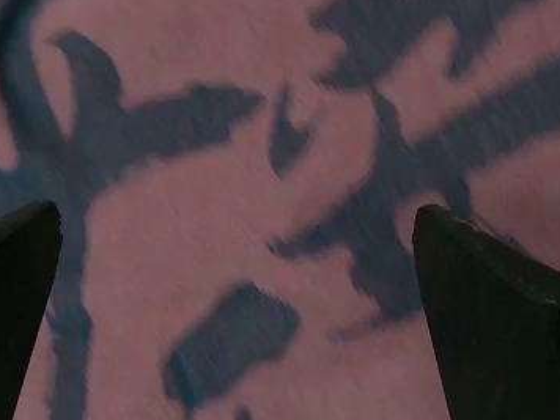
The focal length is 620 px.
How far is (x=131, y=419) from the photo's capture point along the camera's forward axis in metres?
0.298

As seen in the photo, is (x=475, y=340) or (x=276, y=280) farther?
(x=276, y=280)

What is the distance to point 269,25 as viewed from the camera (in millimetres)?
295

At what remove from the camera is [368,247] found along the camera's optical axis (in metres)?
0.276

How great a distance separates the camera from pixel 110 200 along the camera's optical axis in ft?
1.016

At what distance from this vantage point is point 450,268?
0.125 meters

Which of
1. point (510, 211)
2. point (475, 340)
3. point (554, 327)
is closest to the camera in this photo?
point (554, 327)

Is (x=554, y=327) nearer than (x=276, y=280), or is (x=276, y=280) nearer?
(x=554, y=327)

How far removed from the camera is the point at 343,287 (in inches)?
10.87

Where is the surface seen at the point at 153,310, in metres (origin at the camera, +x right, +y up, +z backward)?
(-0.061, -0.048, -0.301)

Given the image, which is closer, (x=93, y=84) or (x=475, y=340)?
(x=475, y=340)

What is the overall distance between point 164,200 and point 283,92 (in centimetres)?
7.9

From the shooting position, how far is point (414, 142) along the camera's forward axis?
27.9cm

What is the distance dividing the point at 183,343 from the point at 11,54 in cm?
17.9

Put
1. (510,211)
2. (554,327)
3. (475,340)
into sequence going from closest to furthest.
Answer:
1. (554,327)
2. (475,340)
3. (510,211)

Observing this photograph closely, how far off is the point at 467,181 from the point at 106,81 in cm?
18.2

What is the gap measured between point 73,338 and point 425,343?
168mm

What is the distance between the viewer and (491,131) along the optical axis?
27.4 cm

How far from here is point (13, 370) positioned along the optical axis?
0.412 feet

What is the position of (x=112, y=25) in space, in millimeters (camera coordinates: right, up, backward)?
(-86, 94, -305)

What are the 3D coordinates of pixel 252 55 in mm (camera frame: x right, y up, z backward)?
(-13, 75, -295)

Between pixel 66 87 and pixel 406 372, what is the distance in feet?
0.701
